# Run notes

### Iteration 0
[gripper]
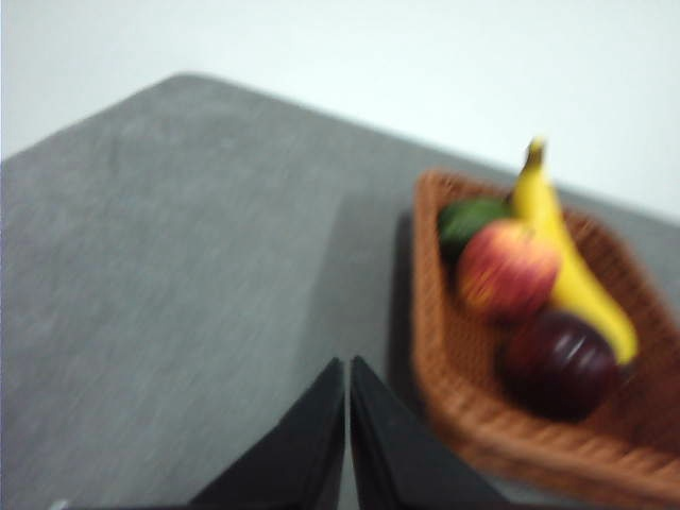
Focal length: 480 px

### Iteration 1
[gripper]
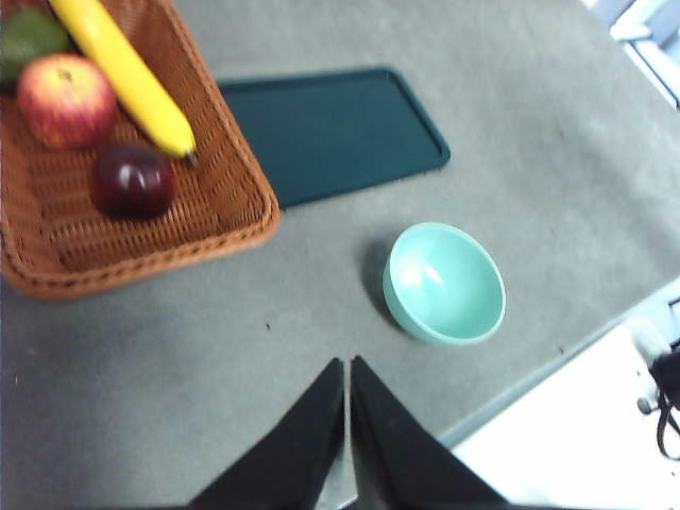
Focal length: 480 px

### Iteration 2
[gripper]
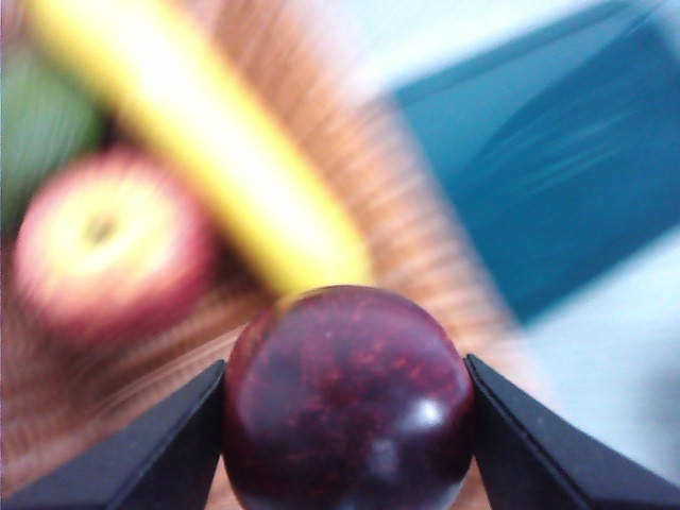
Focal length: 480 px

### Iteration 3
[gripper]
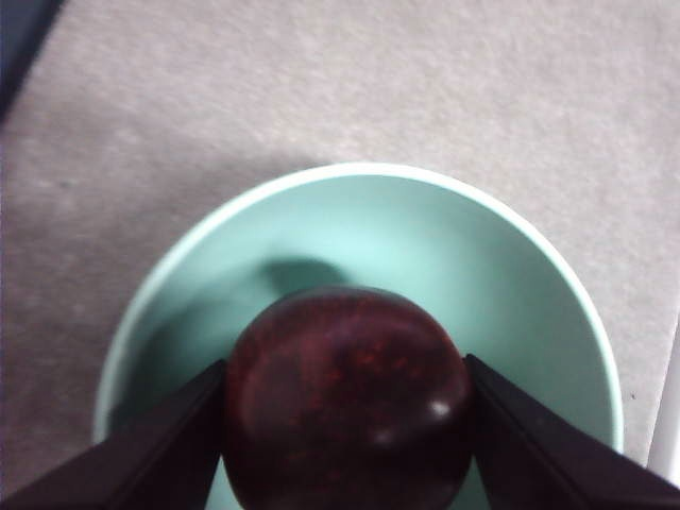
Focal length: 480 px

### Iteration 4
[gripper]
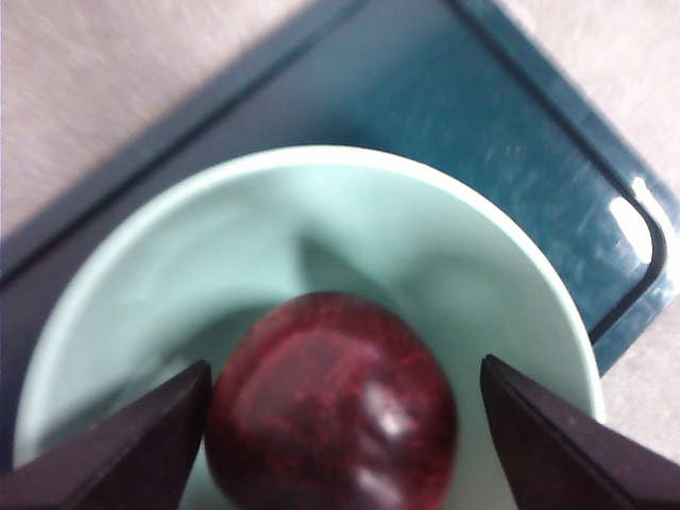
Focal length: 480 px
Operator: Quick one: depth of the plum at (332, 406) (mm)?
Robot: 96 millimeters.
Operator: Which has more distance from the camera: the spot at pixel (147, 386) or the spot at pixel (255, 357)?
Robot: The spot at pixel (147, 386).
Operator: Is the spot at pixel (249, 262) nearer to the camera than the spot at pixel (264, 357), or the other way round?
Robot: The spot at pixel (264, 357).
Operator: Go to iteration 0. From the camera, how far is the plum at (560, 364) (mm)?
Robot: 266 millimeters.
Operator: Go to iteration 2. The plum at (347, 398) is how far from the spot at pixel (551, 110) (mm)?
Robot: 269 millimeters.
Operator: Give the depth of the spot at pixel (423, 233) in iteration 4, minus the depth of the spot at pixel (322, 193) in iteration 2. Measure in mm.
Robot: -88 millimeters.
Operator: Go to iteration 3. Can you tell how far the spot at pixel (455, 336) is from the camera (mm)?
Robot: 163 millimeters.
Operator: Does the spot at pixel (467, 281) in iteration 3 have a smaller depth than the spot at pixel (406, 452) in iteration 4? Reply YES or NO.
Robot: NO.
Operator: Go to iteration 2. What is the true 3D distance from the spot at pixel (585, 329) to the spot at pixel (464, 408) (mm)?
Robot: 196 millimeters.
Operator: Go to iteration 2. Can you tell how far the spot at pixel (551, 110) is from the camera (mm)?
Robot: 303 millimeters.
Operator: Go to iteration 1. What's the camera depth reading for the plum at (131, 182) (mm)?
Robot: 355 millimeters.
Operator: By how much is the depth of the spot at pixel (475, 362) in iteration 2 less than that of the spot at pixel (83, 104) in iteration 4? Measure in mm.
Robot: 50 millimeters.
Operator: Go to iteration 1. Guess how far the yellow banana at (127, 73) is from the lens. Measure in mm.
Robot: 420 millimeters.
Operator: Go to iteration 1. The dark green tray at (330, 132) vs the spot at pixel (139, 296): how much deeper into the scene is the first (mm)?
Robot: 162 millimeters.
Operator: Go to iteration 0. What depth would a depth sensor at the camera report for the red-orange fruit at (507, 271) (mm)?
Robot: 332 millimeters.
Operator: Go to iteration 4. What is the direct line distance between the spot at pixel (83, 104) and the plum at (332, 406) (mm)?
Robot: 138 millimeters.
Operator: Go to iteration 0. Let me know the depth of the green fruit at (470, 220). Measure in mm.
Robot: 401 millimeters.
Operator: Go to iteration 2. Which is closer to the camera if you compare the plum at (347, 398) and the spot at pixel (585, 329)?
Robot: The plum at (347, 398).
